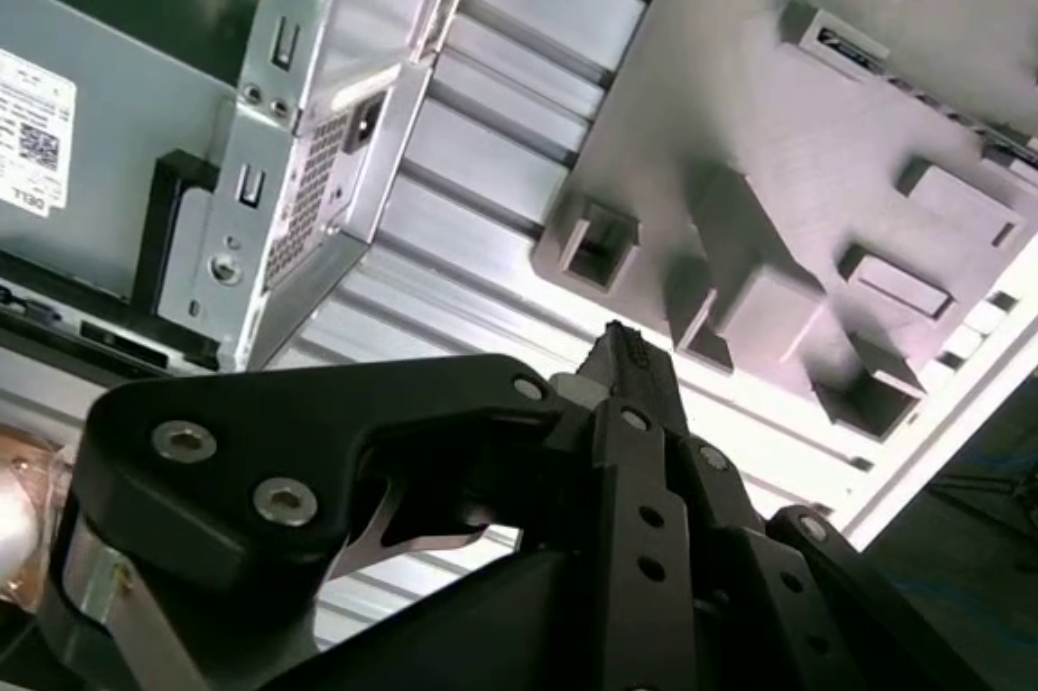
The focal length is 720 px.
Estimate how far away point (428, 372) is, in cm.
11.0
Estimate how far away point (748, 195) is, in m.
0.302
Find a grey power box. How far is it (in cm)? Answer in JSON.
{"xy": [203, 139], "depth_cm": 19.4}
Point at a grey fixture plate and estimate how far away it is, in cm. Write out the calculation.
Pixel: (715, 94)
Edge pixels: (627, 57), (1016, 252)
Size in the image = √((1016 − 627)² + (252 − 57)²) = 435 px
Real size ≈ 21.3 cm
Depth = focal length × real size / size in the image = 720 × 21.3 / 435 = 35.3 cm
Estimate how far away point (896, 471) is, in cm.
43.5
